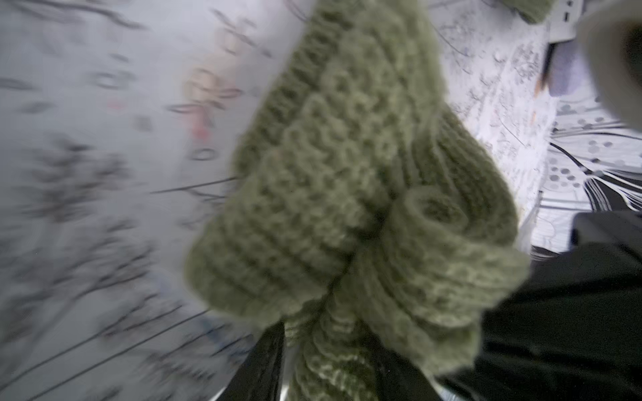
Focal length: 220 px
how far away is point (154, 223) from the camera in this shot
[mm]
61
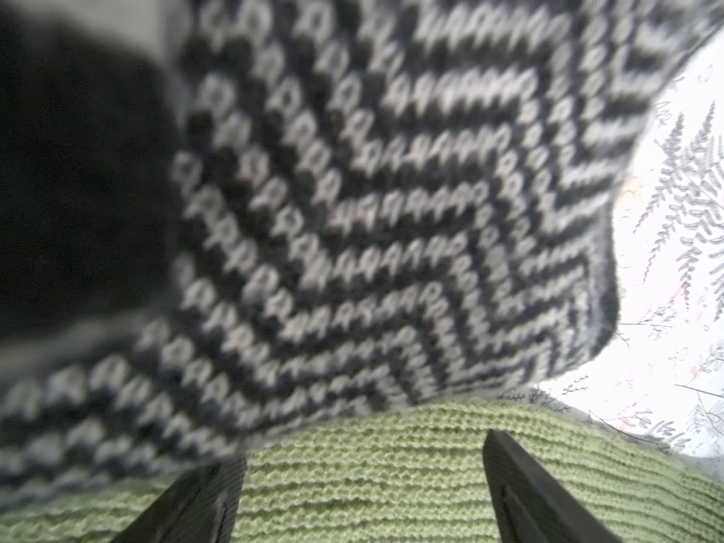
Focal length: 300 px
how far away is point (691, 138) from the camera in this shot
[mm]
137
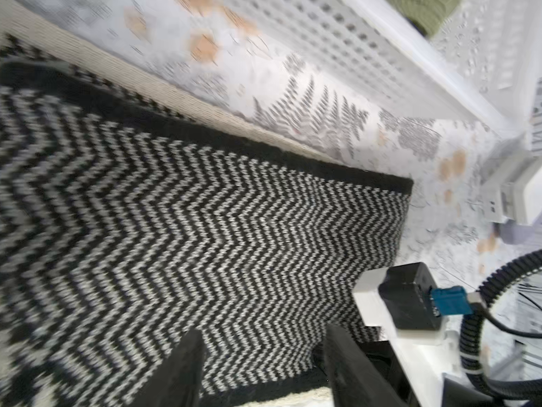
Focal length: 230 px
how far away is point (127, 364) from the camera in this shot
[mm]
162
